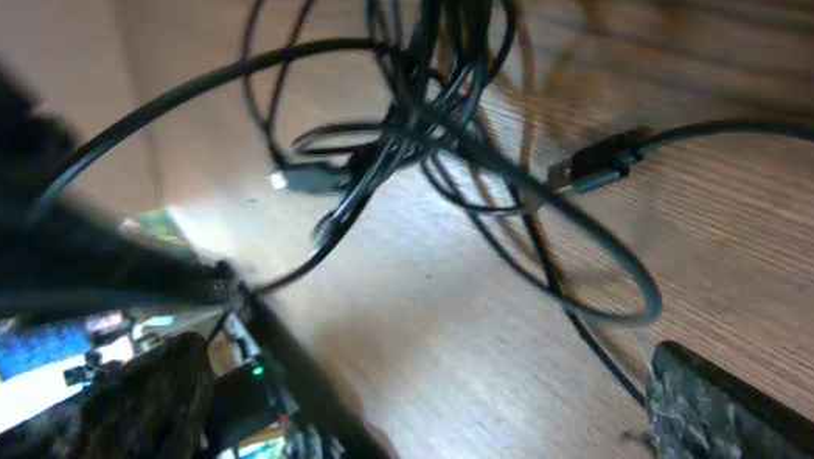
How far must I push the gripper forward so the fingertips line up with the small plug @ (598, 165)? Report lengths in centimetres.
7.6 cm
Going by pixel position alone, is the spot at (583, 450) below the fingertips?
yes
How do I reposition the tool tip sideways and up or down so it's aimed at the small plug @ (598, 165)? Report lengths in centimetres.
right by 5.2 cm; up by 0.8 cm
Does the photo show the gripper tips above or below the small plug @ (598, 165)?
below
